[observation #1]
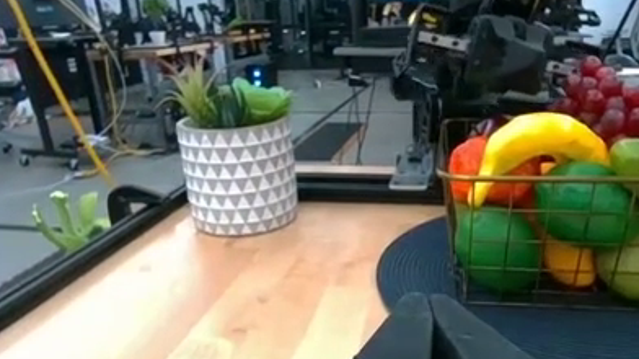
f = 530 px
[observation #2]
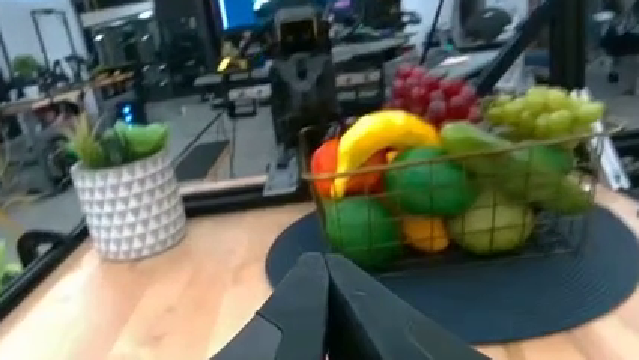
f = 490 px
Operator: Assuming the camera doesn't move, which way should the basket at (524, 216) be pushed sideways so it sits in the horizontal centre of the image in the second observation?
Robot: Left.
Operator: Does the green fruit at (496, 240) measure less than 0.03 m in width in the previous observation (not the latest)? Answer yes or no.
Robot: No.
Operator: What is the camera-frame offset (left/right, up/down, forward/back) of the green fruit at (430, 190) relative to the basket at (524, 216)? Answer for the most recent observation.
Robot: 0.093 m to the left / 0.024 m up / 0.017 m back.
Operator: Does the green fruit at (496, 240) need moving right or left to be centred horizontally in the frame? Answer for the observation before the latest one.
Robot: Left.
